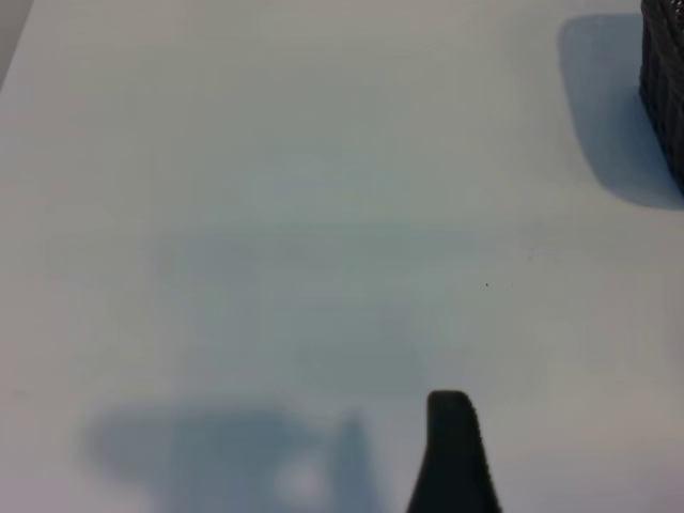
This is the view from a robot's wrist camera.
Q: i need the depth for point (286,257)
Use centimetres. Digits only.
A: 29
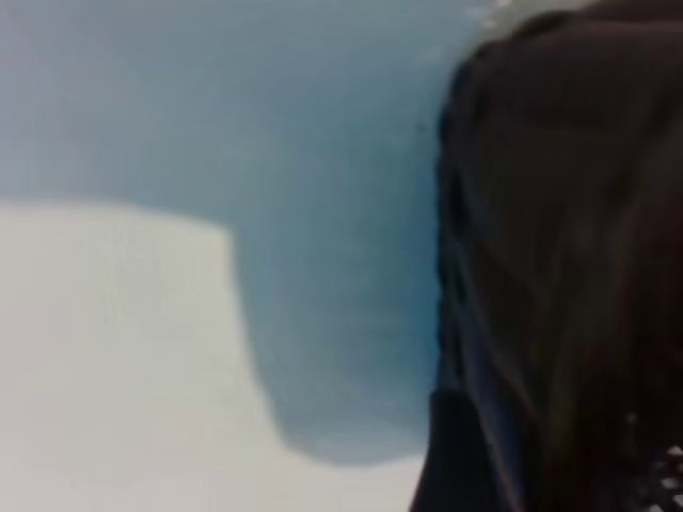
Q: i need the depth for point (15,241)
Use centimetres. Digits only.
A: 12
